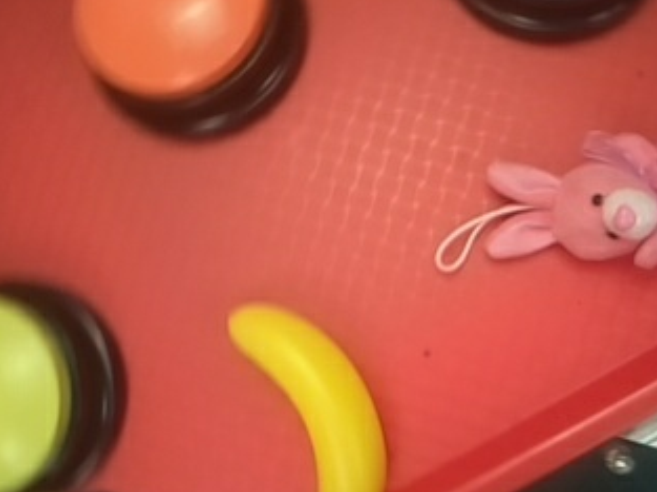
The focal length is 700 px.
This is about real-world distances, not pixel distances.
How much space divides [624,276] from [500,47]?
0.10 metres

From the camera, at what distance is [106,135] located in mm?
293

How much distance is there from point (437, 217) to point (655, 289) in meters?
0.09

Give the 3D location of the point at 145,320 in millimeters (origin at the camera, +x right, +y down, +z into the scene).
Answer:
(-71, 29, 279)

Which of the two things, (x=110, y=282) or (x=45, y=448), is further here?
(x=110, y=282)

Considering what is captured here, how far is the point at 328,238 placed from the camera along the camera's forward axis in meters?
0.27

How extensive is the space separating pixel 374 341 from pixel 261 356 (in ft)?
0.14

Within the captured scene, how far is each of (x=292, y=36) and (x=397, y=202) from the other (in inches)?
2.94

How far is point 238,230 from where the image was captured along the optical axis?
10.88 inches

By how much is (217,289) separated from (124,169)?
0.203 feet

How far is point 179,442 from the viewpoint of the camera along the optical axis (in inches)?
10.64

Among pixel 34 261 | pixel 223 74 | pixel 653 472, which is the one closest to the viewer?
pixel 653 472

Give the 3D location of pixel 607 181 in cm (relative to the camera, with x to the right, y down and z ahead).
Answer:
(9.2, -2.2, 22.3)

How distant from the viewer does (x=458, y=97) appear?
26.6 cm

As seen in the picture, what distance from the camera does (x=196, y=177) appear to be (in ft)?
0.93

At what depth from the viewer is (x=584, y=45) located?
0.26 metres

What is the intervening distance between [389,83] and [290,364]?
114mm

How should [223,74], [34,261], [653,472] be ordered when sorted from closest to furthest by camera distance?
[653,472]
[223,74]
[34,261]

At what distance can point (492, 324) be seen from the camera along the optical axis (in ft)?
0.83

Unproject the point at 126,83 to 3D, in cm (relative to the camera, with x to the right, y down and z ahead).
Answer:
(-7.1, -5.7, 25.6)

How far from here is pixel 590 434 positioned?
226mm

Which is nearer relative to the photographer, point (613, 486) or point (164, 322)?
point (613, 486)

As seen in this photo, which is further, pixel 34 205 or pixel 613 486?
pixel 34 205
